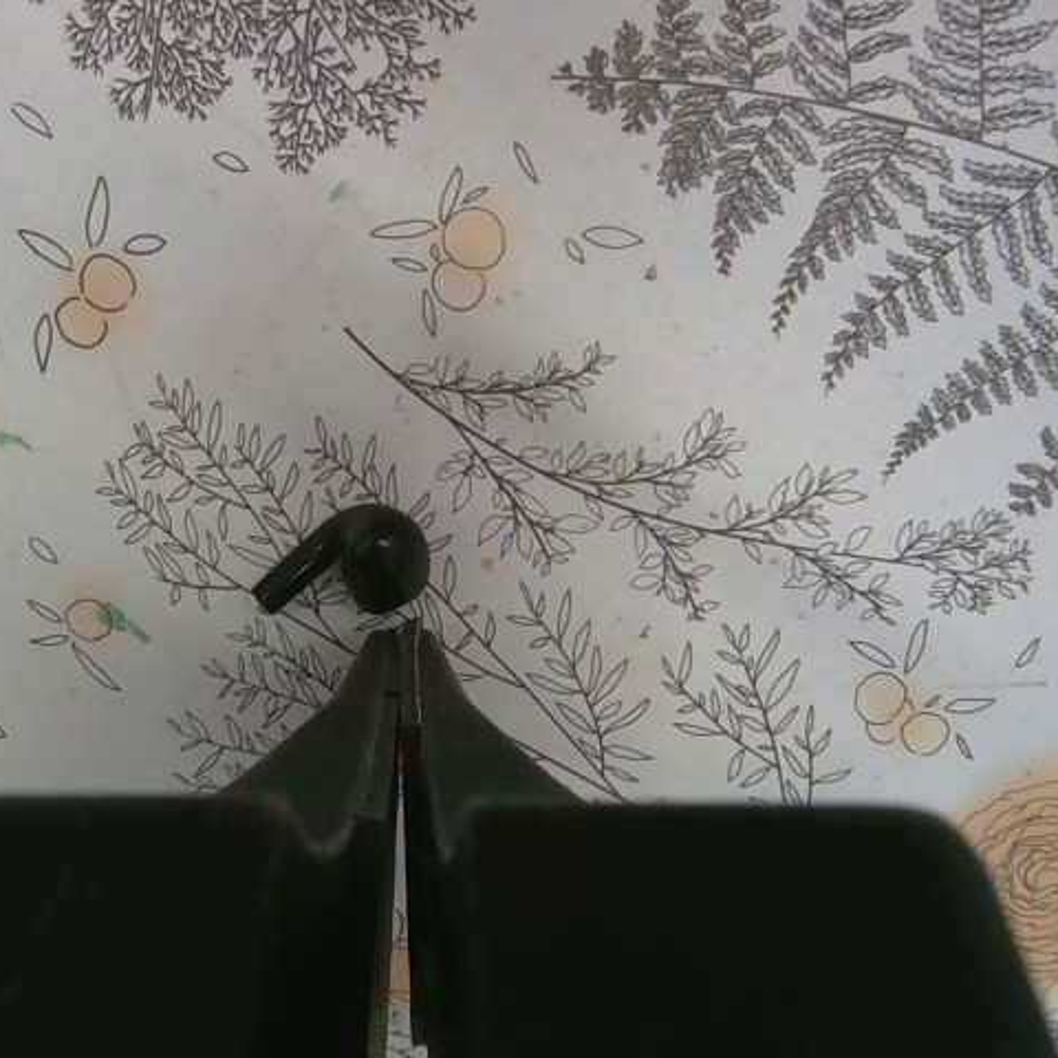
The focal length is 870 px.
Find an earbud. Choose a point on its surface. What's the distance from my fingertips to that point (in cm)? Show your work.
Where the fingertips would meet: at (402, 650), depth ≈ 14.9 cm
Earbud: at (378, 545), depth ≈ 14.2 cm
Ahead = object depth - fingertip depth = 14.2 - 14.9 = -0.7 cm
Right of the fingertips ≈ -0.4 cm
Down from the fingertips ≈ -1.8 cm
Total distance = √(ahead² + right² + down²) = √((-0.7)² + (-0.4)² + (-1.8)²) = 2.0 cm
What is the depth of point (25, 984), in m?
0.03
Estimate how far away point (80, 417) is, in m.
0.15
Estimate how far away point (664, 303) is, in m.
0.14
